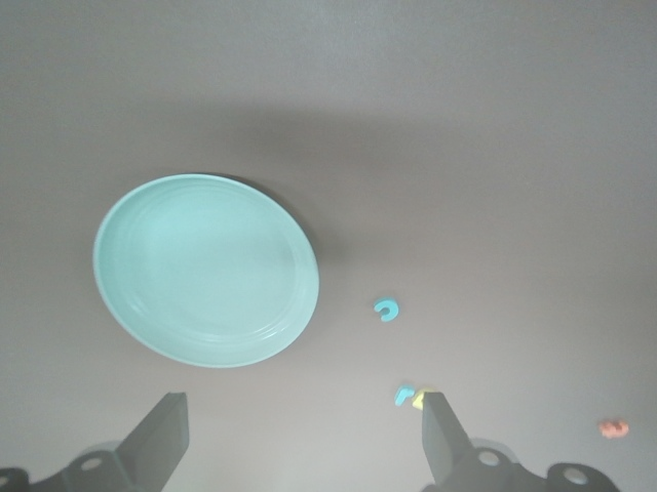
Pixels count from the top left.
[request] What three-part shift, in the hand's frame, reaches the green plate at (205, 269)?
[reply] 10.9 centimeters left, 2.6 centimeters up and 21.4 centimeters forward
